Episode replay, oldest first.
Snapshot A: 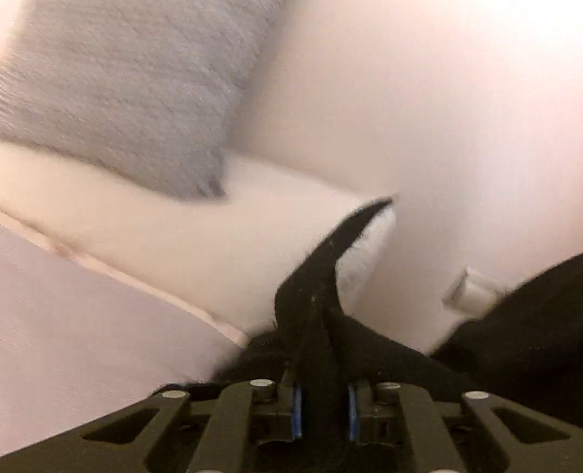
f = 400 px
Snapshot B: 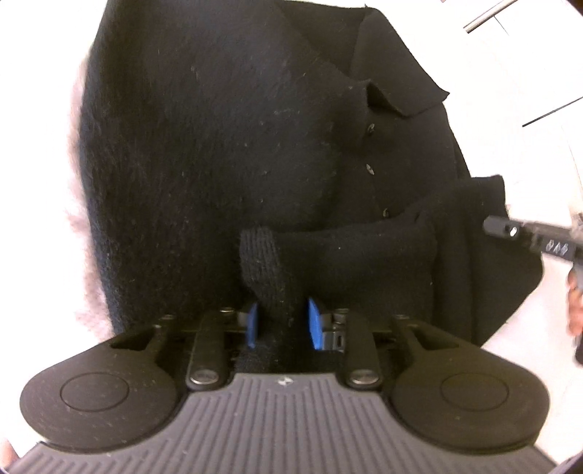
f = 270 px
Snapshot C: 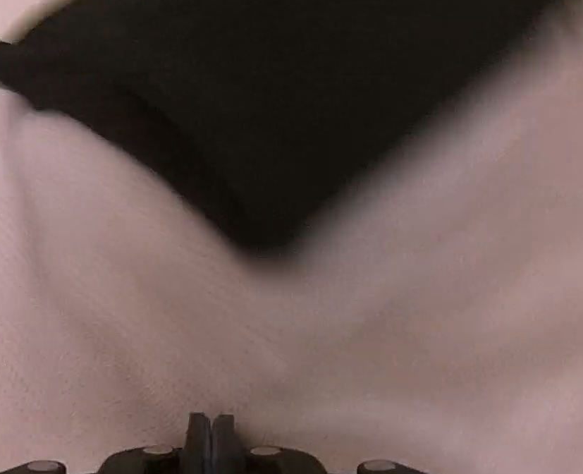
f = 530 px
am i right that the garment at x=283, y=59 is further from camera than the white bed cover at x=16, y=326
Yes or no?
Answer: Yes.
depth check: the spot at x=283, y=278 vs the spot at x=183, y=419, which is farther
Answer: The spot at x=283, y=278.
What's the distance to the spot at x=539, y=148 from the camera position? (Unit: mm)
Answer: 184 millimeters.
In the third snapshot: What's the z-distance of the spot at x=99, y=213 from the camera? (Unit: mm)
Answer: 211 millimeters.
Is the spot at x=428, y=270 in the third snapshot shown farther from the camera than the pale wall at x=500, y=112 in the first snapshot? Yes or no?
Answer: No.
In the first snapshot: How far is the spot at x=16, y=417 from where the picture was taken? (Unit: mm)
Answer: 283 millimeters.
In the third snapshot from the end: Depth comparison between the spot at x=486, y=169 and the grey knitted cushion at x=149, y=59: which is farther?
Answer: The spot at x=486, y=169.
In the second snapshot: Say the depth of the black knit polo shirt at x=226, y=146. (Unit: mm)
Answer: 136 millimeters.
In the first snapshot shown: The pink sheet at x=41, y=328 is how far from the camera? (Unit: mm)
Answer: 359 millimeters.
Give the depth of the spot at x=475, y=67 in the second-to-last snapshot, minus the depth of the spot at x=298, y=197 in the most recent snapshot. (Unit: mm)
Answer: 251 millimeters.
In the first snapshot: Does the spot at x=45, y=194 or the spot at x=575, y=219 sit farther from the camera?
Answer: The spot at x=575, y=219.
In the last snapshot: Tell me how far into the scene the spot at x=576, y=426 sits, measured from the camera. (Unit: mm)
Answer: 120 millimeters.
